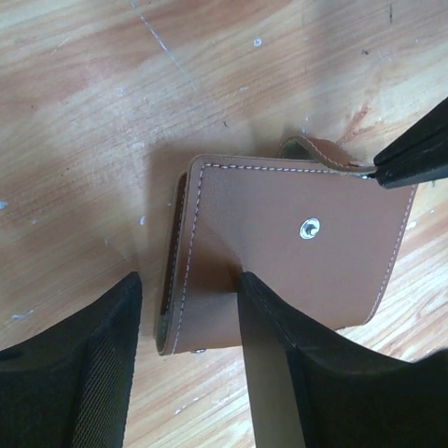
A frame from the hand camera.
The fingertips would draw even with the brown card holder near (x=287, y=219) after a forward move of 1.7 centimeters.
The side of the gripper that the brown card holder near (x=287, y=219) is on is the right.
